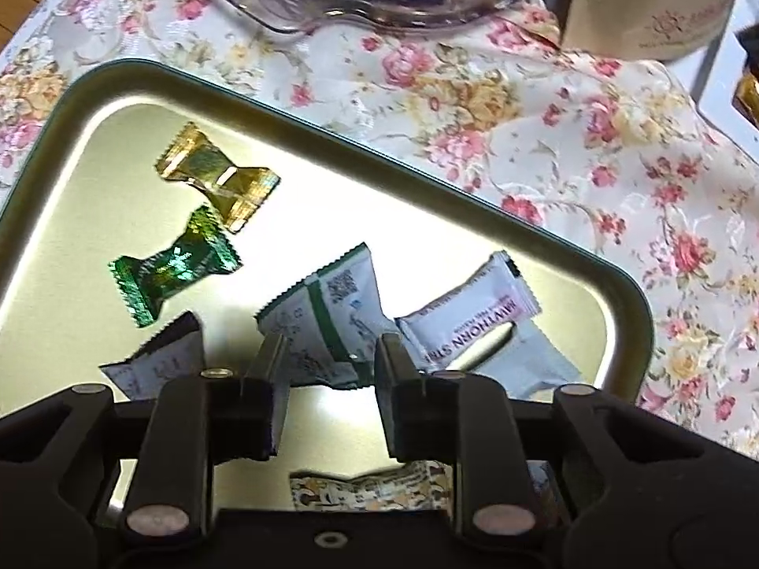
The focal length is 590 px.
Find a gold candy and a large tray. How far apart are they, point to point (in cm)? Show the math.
Gold candy: pixel (233, 190), depth ~ 26.3 cm
Large tray: pixel (45, 314), depth ~ 25.1 cm
Offset across the image ~ 10.8 cm
Depth offset = 26.3 - 25.1 = 1.2 cm
Distance = sqrt(offset across the image**2 + depth offset**2) = sqrt(10.8**2 + 1.2**2) = 10.9 cm
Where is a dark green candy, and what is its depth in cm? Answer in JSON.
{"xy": [202, 249], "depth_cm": 25.8}
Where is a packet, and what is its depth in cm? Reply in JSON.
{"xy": [329, 317], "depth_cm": 23.5}
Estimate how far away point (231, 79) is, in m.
0.281
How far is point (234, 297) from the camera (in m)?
0.263
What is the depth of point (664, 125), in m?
0.272
